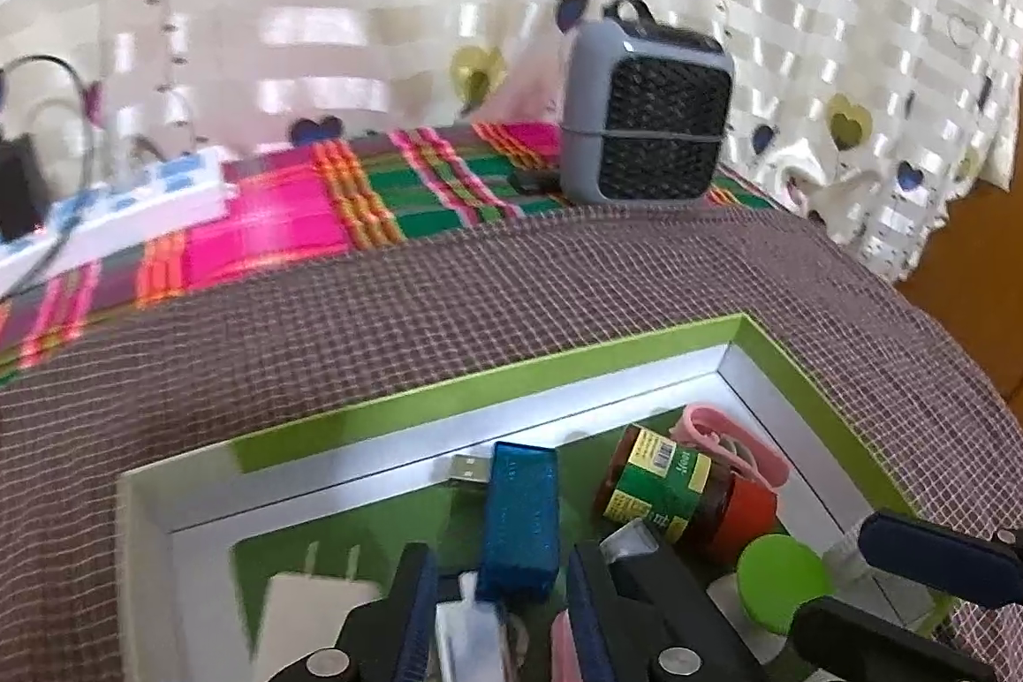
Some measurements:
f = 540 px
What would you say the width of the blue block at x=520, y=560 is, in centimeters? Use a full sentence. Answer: The true width of the blue block at x=520, y=560 is 2 cm.
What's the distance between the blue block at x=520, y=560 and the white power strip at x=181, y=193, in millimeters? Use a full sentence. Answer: The blue block at x=520, y=560 and the white power strip at x=181, y=193 sit about 308 mm from each other.
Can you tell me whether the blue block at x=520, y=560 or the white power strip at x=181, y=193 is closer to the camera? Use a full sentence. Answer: Measured from the camera, the closer of the blue block at x=520, y=560 and the white power strip at x=181, y=193 is the blue block.
